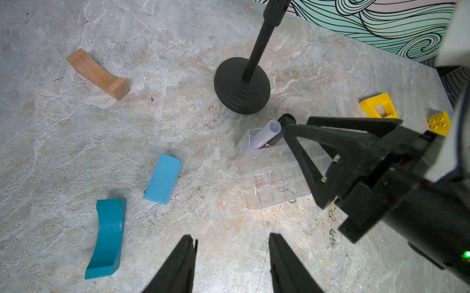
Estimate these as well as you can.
<question>How far forward of the tool tip is the black stand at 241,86, along the tool axis in centimetres? Digits only.</question>
<answer>25</answer>
<question>Does aligning the hand with the black stand involve moving right? Return a boolean.</question>
<answer>True</answer>
<question>my fingertips and the orange block at 98,75: how far apart in centimetres? Digits only.</question>
<answer>29</answer>
<question>Does the hand have to go higher or lower in its camera image to point at the black stand?</question>
<answer>up</answer>
<question>Ignoring left-right and up-down, how far ahead of the fingers along the approach axis is the pale lavender lipstick in centimetres? Digits only.</question>
<answer>13</answer>
<question>You're looking through the wrist camera. How would you move to aim straight at the pale lavender lipstick in centimetres? Digits only. Use signs: + is right and down.</question>
<answer>(4, -1)</answer>
<question>How far sideways must you move the gripper to be aligned with the light blue block at 163,178 in centimetres? Digits only. Count right as positive.</question>
<answer>-9</answer>
<question>How much approach distance remains between the fingertips and the teal curved block at 108,237 in centimetres? Digits only.</question>
<answer>7</answer>
